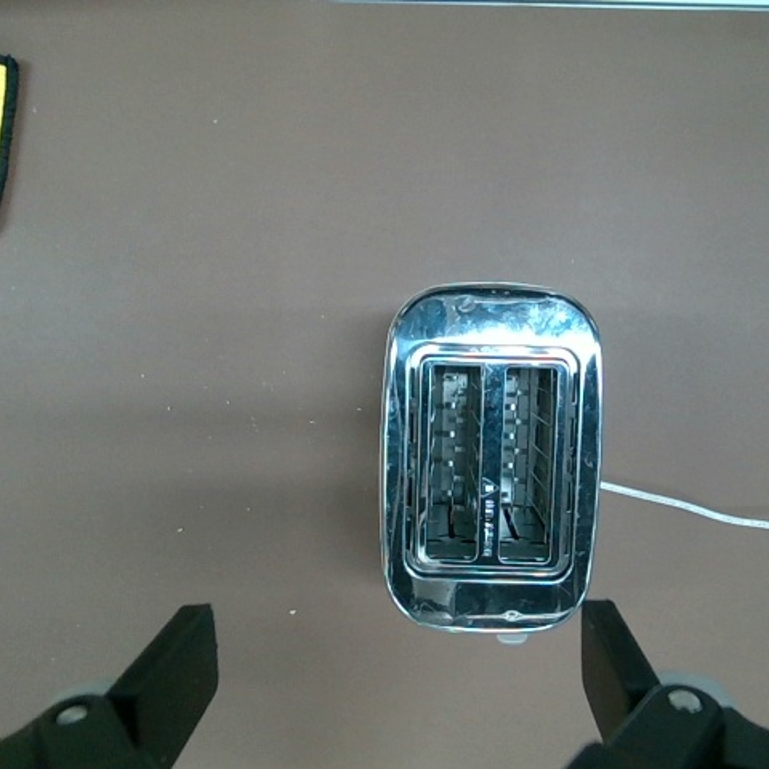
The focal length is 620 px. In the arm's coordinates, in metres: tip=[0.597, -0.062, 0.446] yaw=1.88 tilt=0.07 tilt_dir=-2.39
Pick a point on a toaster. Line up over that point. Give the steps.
Toaster: pixel (492, 465)
Going straight down, the gripper lands at: (432, 451)
Gap right in the image ~ 0.042 m
Gap up in the image ~ -0.008 m
Image right, in the arm's axes = (cos(yaw), sin(yaw)) = (cos(1.88), sin(1.88)) = (-0.304, 0.953)
Image up, in the arm's axes = (-sin(yaw), cos(yaw)) = (-0.953, -0.304)
Move = gap right * image right + gap up * image up = 0.042 * (-0.304, 0.953) + (-0.008) * (-0.953, -0.304) = (-0.005, 0.042) m
New position = tip + move = (0.597, -0.062) + (-0.005, 0.042) = (0.592, -0.020) m
Length of the move = sqrt((-0.005)**2 + 0.042**2) = 0.042 m
Already lined up (within 0.02 m)? 0.042 >= 0.02, so no
